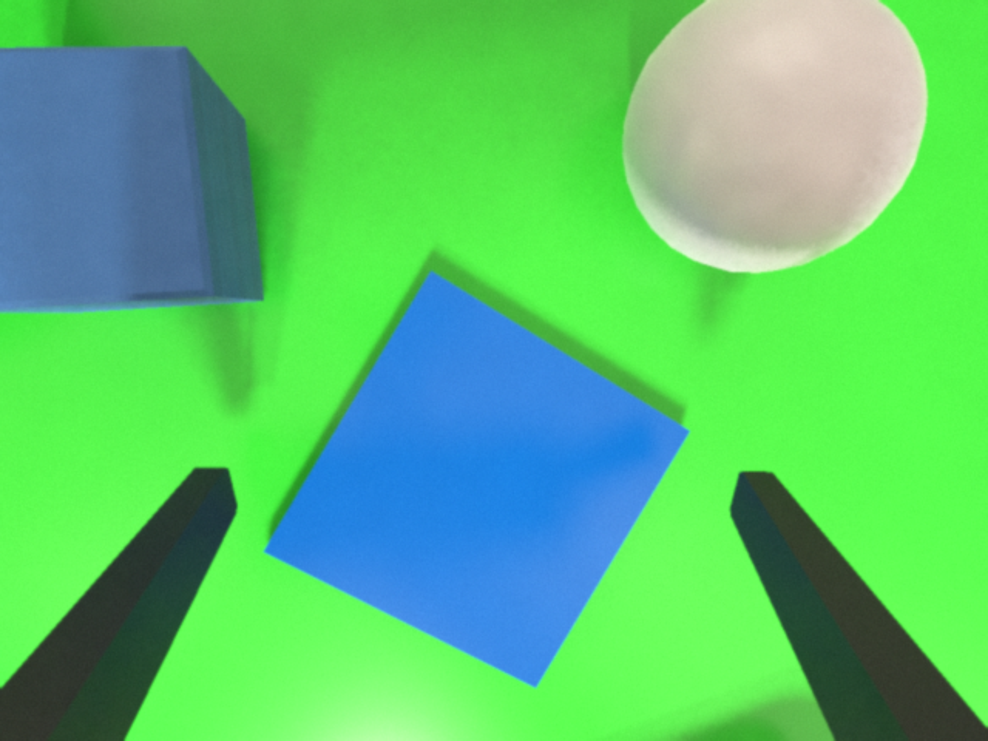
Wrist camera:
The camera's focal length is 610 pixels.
Input: Check whether the end effector's approach axis comes within 4.1 cm of the ball. (Y/N)
Output: N
Input: Check whether the end effector's approach axis comes within 5 cm of the block at <121, 182>. (Y/N)
Output: N
Input: Check whether the end effector's approach axis comes within 4 cm of the point at <554, 521>. (Y/N)
Output: Y
Input: Check whether the end effector's approach axis comes within 4 cm of the point at <842, 283>. (Y/N)
Output: N
Input: How far to the side of the end effector does the tile at <477, 483> lie (cm)? Just the number. Count right as positive.
Output: -0.2
Input: The point at <30, 85> is the target. How far do I shift sideways and vertically to align (cm)? Just the number. Positive means right and up.
Output: -7.1, +7.8
Input: how far in front of the tool tip is the point at <30, 85>, along the approach
Measure in cm. Just the number.
Output: 0.5
